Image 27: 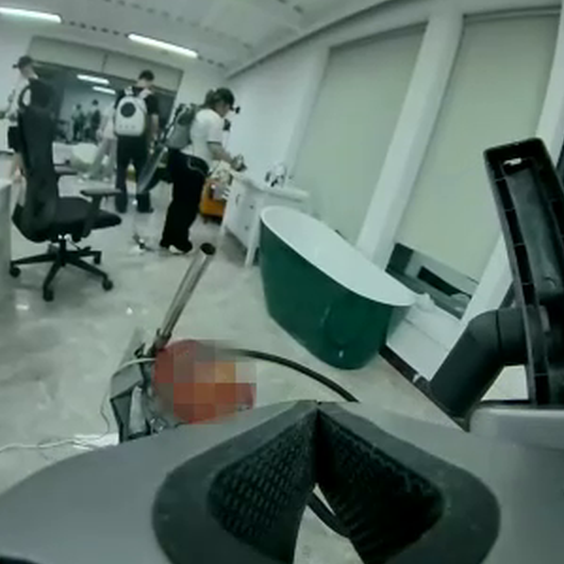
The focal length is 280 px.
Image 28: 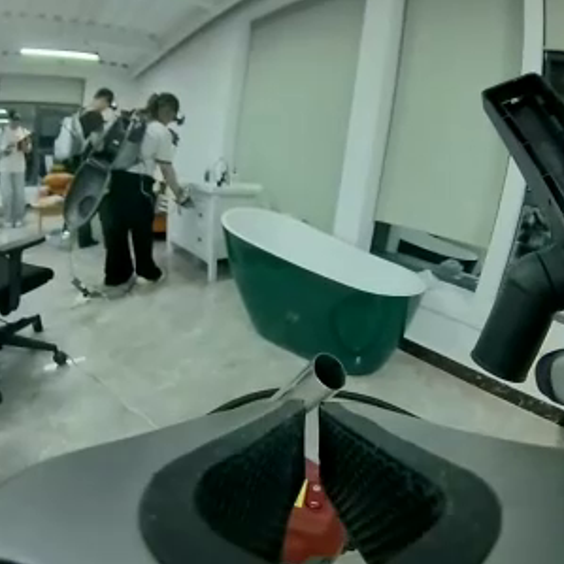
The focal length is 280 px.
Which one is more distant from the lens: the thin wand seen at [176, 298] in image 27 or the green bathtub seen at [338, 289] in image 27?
green bathtub
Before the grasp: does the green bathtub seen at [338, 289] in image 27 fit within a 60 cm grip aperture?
Nope.
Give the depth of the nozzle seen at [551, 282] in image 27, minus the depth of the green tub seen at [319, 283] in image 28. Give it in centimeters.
-114.9
